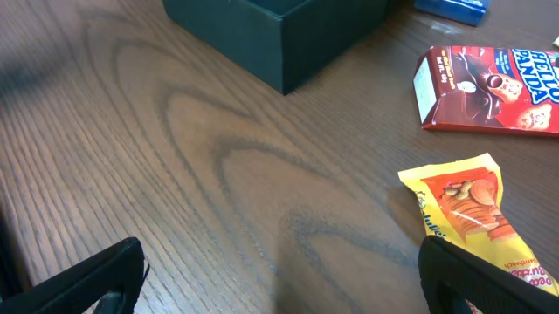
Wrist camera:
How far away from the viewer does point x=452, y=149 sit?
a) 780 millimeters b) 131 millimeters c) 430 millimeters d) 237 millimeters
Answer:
d
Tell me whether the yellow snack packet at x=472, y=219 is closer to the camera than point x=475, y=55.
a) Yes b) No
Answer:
a
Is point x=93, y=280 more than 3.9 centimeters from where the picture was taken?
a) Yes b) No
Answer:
a
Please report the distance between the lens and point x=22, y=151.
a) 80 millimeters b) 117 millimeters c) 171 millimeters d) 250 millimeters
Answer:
d
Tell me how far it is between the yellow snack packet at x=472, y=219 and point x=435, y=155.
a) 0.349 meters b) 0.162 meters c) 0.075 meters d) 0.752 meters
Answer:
c
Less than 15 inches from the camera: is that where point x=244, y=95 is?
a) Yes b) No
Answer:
a
